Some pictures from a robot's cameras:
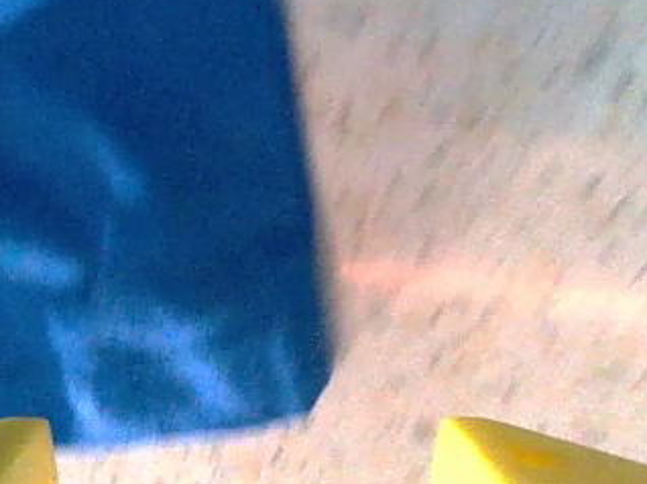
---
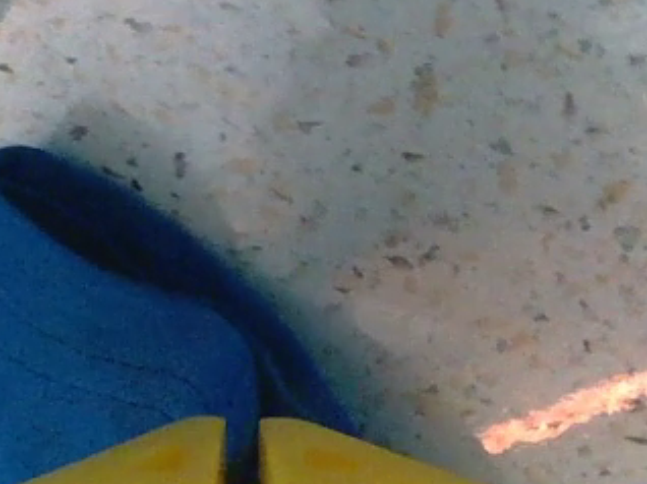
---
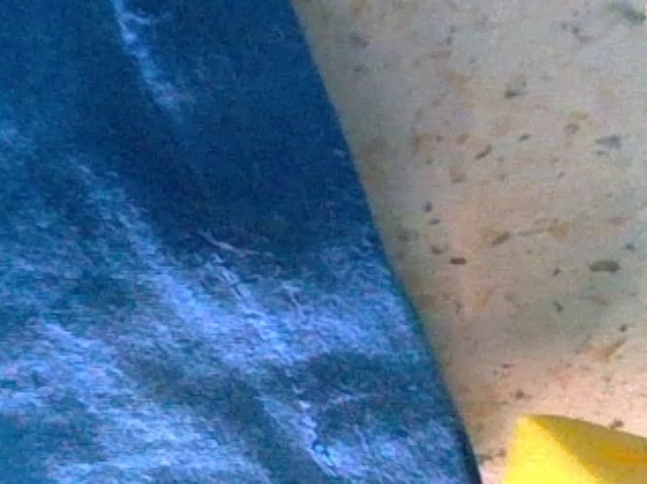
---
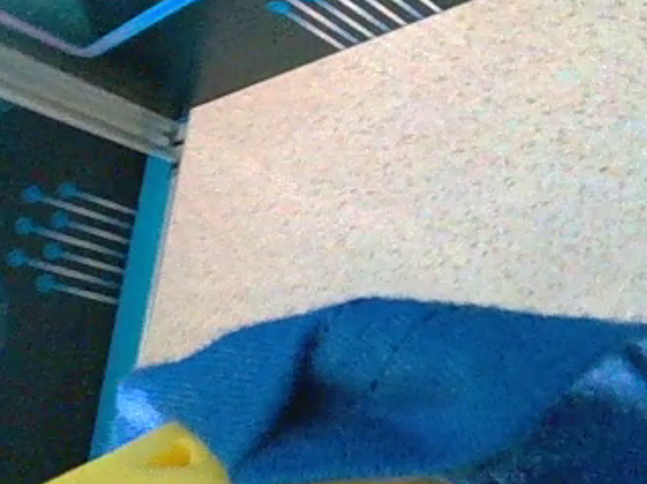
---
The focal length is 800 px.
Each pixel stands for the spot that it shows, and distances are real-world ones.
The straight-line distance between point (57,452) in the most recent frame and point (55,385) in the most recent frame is 7.1 cm.
